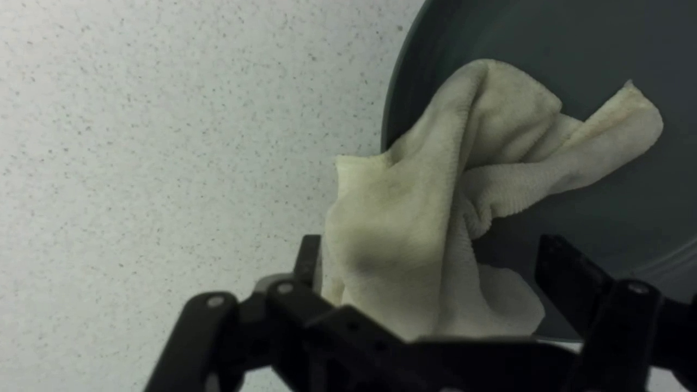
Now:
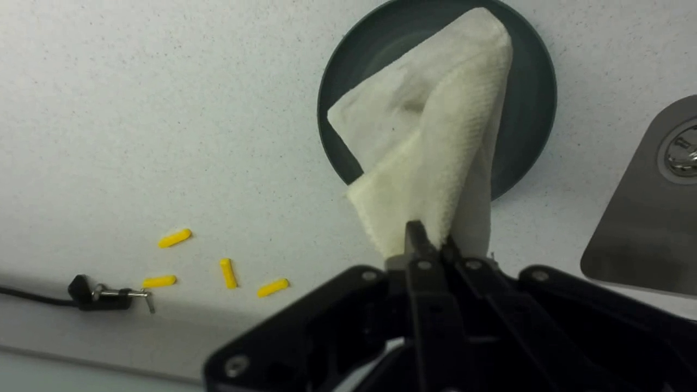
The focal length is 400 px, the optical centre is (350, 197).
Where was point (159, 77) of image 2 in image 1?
[65, 194]
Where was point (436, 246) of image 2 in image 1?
on the gripper
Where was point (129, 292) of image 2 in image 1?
out of view
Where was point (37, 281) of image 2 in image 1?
out of view
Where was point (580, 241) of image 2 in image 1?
out of view
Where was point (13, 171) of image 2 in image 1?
out of view
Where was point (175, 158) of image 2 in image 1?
[129, 326]
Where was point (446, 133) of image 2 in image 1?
moved
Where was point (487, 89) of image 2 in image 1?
moved
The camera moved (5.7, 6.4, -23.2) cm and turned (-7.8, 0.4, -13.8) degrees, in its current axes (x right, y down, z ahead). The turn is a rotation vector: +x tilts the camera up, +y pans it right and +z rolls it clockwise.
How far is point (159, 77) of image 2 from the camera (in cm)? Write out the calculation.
In image 1: (65, 194)
Lens distortion: small
With the camera's turn undone = (65, 194) rotated by (7.8, -0.4, 13.8) degrees = (70, 69)
Parallax in x = 70 - 159 = -89 px
Pixels from centre = 70 - 350 = -280 px
Depth = (focal length * move right - pixels from centre * move ahead) / parallax = (400 * 5.7 - (-280) * (-23.2)) / (-89) = (2280 - 6496) / (-89) = -4216 / (-89) = 47.4 cm
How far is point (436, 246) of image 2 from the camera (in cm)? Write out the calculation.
In image 1: it moves with the camera, so can't triangulate
Depth by eye ~ 14.6 cm
